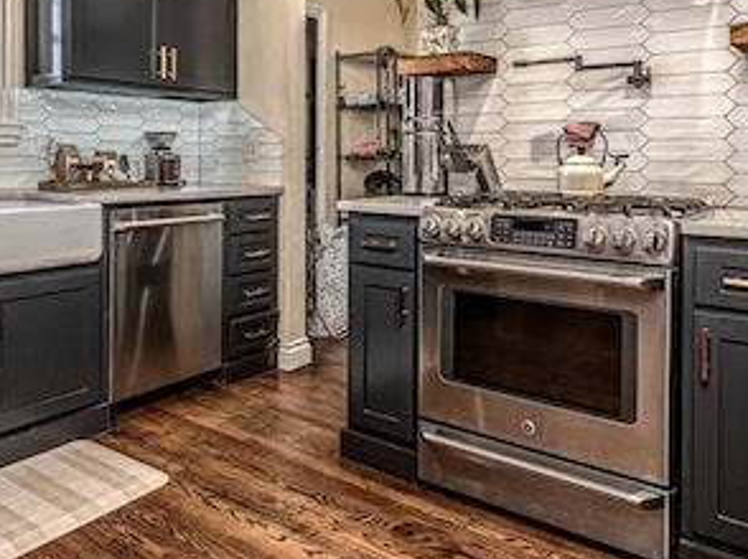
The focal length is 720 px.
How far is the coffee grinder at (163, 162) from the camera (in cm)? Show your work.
Edge pixels: (163, 131), (163, 187)
True span ~ 30.4 cm
Apparent span = 187 - 131 = 56 px
Distance from the camera = focal length * true span / apparent span = 720 * 30.4 / 56 = 390.9 cm
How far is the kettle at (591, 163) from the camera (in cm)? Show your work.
Edge pixels: (591, 121), (591, 197)
True span ~ 27.6 cm
Apparent span = 197 - 121 = 76 px
Distance from the camera = focal length * true span / apparent span = 720 * 27.6 / 76 = 261.5 cm
